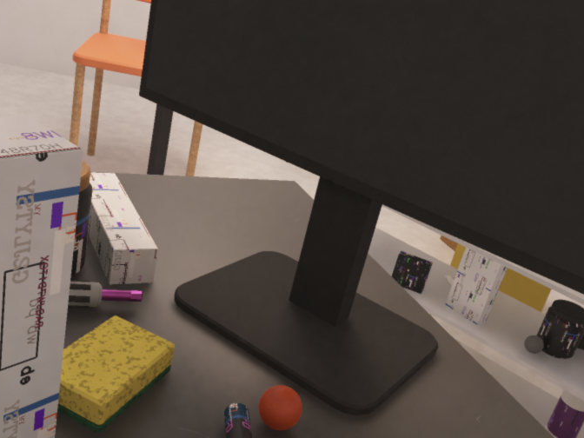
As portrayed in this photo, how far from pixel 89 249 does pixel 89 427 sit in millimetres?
260

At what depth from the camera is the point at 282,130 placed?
0.612 m

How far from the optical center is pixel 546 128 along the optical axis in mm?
484

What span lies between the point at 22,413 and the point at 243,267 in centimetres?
33.5

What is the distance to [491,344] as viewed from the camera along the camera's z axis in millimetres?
1514

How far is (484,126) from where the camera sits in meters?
0.508

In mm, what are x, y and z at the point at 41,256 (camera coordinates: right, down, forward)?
(-134, 20, 357)

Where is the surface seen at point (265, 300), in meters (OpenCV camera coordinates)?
(-0.026, 0.079, 0.655)

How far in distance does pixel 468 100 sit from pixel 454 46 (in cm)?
4.1

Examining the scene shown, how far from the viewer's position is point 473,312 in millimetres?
1576

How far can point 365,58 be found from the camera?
1.808 ft

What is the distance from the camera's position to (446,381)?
617 mm

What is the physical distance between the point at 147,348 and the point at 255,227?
33.0 centimetres

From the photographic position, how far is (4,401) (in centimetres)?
38.1

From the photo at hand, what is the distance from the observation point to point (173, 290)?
2.138ft

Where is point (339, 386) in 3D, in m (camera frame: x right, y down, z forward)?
(0.039, 0.137, 0.557)
